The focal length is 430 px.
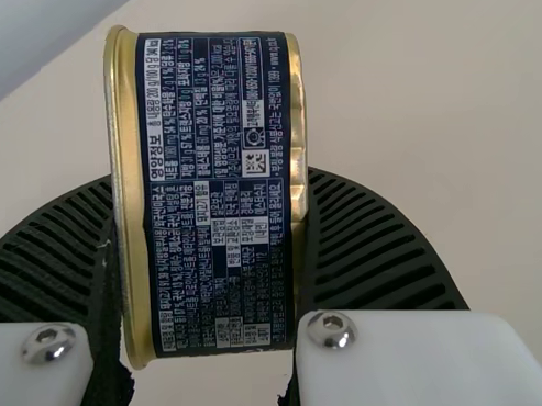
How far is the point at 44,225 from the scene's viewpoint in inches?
3.91

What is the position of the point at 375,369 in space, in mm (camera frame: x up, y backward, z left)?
(-24, -65, -15)

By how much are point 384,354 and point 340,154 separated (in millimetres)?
226

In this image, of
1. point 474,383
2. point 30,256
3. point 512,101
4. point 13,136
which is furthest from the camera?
point 13,136

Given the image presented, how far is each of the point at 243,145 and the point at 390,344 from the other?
5.5cm

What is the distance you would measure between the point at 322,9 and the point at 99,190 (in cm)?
28.3

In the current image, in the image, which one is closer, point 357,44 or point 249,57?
point 249,57

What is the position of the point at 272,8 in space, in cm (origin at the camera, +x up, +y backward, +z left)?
(16.2, -34.5, -0.1)

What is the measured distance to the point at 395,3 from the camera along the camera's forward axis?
32.7cm

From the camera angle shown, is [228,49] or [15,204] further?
[15,204]

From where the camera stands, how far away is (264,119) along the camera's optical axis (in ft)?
0.336

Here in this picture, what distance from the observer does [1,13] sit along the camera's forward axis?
0.338m

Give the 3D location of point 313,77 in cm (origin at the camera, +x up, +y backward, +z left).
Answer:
(9.3, -31.2, -3.1)

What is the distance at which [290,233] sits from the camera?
0.108 m

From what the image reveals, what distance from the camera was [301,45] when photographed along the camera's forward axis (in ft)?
1.065

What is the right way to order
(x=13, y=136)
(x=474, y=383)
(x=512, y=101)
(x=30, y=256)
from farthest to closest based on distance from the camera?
(x=13, y=136), (x=512, y=101), (x=30, y=256), (x=474, y=383)

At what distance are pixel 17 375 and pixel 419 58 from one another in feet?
1.015

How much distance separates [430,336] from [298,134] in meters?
0.054

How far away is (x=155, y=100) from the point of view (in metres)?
0.098

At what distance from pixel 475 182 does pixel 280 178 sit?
0.657 ft

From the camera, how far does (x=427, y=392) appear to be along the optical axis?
0.205 ft

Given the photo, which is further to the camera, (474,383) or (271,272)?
(271,272)

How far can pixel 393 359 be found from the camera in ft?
0.218
